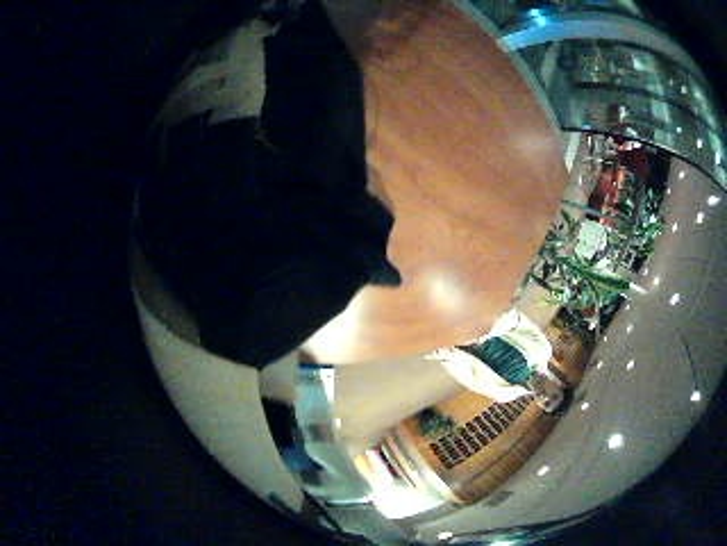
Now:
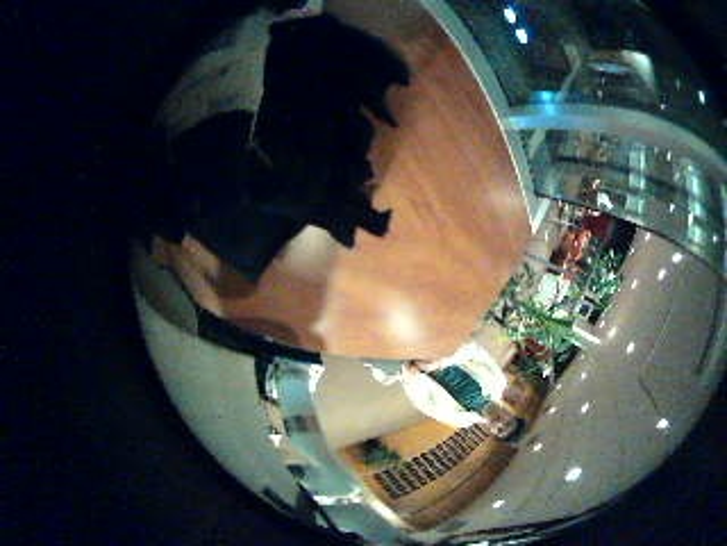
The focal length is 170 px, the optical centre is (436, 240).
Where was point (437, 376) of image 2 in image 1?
[477, 350]
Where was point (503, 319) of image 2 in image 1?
[544, 279]
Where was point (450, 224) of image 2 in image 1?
[434, 169]
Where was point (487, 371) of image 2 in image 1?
[530, 340]
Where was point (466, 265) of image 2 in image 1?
[480, 227]
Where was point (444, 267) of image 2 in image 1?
[442, 238]
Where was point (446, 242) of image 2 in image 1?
[434, 199]
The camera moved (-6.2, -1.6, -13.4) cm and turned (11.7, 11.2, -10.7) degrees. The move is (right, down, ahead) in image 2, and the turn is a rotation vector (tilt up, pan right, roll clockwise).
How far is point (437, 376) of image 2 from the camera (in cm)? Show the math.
In image 1: (477, 350)
Lens distortion: too large to triangulate
Depth by eye ≈ 84.6 cm
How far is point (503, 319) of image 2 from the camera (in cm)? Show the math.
In image 1: (544, 279)
Lens distortion: too large to triangulate
Depth by eye ≈ 113.1 cm
